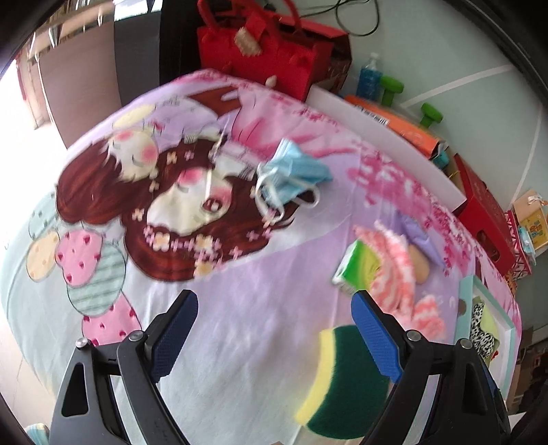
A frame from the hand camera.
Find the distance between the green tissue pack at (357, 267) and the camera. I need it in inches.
About 6.9 inches.
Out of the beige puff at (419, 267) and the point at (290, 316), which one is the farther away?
The beige puff at (419, 267).
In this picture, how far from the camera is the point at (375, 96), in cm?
About 47.2 centimetres.
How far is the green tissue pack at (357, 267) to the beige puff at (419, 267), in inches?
About 4.4 inches.
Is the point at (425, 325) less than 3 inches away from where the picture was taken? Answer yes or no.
No.
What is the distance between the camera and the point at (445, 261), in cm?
About 24.9 centimetres.
